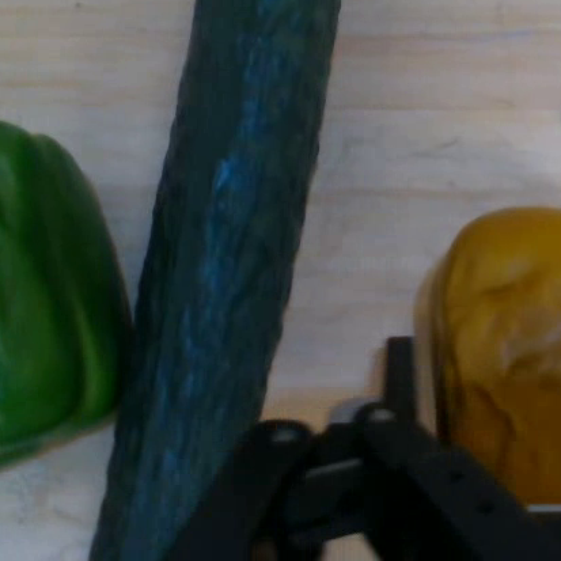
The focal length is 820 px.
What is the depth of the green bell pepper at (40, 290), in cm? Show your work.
True size ≈ 7.8 cm
Edges: (40, 135), (40, 448)
Apparent size = 448 - 135 = 313 px
Distance from the camera = focal length · true size / apparent size = 820 · 7.8 / 313 = 20.4 cm
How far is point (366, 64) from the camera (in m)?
0.248
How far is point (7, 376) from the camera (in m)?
0.184
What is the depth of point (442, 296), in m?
0.187
